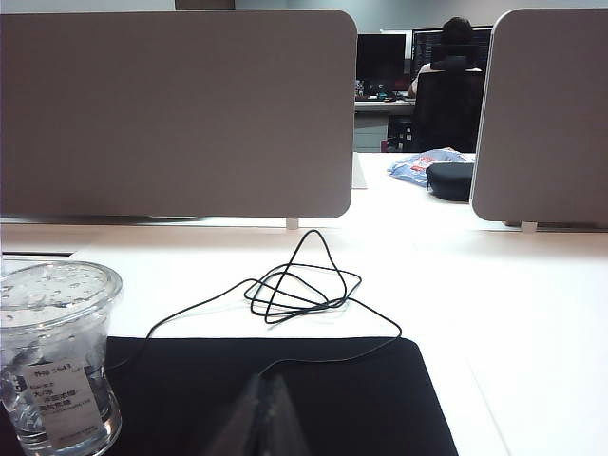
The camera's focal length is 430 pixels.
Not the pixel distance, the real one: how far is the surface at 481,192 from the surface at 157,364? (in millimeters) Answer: ~556 mm
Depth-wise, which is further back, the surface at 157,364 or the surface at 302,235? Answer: It would be the surface at 302,235.
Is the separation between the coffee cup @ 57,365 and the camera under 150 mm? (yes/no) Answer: No.
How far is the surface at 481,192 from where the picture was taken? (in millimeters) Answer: 712 mm, roughly.
